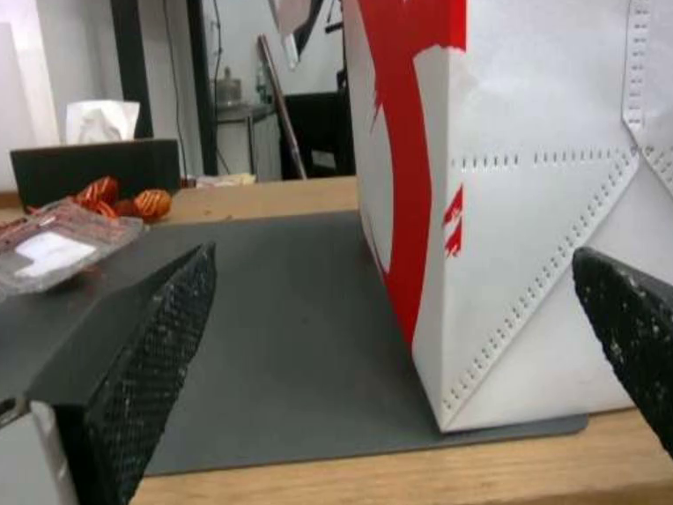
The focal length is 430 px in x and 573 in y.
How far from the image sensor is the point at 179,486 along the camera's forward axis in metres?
0.192

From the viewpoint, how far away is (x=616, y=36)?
0.164 m

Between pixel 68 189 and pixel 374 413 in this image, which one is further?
pixel 68 189

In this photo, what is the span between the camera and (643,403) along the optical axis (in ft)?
0.306

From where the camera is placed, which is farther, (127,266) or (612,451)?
(127,266)

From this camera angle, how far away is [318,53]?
104.26 inches

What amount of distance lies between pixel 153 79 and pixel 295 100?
1.668m

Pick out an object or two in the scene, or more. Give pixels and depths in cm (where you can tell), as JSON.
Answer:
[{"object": "dark tissue box", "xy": [99, 167]}, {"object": "dark mat", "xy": [284, 315], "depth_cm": 32.7}]

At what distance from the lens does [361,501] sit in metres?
0.176

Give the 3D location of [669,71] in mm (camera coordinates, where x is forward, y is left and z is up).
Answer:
(169, -139, 57)

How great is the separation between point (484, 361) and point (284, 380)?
118 millimetres

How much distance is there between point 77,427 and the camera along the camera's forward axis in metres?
0.074

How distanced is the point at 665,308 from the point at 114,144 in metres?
0.752

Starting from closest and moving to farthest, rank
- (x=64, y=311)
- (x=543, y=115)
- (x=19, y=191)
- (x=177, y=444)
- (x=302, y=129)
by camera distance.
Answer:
1. (x=543, y=115)
2. (x=177, y=444)
3. (x=64, y=311)
4. (x=19, y=191)
5. (x=302, y=129)

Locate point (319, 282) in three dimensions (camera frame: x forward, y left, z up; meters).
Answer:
(0.375, 0.015, -0.019)

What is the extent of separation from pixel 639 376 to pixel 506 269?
89 mm

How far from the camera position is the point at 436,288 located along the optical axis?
19.1 cm

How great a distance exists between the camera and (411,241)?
8.78 inches
